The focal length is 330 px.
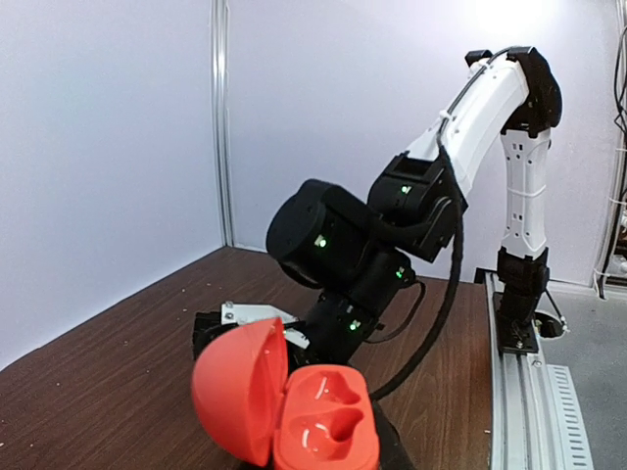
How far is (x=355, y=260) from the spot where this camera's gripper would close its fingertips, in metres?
0.16

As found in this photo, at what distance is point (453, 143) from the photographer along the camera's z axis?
27.0cm

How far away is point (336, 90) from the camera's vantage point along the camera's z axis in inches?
28.61

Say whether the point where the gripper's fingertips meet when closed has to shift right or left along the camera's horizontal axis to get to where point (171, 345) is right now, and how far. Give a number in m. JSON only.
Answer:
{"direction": "left", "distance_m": 0.246}

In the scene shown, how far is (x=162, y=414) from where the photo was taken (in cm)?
34.1

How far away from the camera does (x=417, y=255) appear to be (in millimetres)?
258

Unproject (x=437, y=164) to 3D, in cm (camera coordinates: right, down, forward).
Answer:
(9.8, -6.8, 26.2)

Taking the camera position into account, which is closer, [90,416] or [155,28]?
[90,416]

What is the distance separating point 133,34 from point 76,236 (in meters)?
0.46

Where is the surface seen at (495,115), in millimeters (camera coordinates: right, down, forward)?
(174, -131, 283)

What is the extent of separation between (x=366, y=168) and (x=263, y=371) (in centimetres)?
73.4

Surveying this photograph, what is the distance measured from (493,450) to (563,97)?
67.1 cm

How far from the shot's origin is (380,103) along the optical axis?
69.6cm

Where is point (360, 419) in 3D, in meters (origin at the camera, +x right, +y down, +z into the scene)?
(0.009, 0.040, 0.067)

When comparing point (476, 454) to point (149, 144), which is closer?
point (476, 454)

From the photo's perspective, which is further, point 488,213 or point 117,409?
point 488,213

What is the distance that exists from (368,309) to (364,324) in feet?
0.05

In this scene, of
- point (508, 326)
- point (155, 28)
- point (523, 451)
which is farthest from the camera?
point (155, 28)

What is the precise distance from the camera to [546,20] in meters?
0.47

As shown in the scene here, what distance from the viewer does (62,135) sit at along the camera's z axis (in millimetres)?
465

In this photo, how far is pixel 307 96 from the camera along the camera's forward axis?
29.97 inches

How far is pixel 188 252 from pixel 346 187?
450 mm

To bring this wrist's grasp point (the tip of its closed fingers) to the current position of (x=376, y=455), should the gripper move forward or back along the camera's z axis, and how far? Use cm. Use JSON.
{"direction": "back", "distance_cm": 3.1}

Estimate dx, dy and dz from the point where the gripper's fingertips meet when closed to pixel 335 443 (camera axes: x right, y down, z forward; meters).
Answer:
(0.002, -0.011, -0.032)

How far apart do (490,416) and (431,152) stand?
1.034 feet

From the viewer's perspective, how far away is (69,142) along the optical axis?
1.584 ft

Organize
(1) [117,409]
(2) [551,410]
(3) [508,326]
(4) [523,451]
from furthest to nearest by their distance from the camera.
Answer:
(3) [508,326] → (1) [117,409] → (2) [551,410] → (4) [523,451]
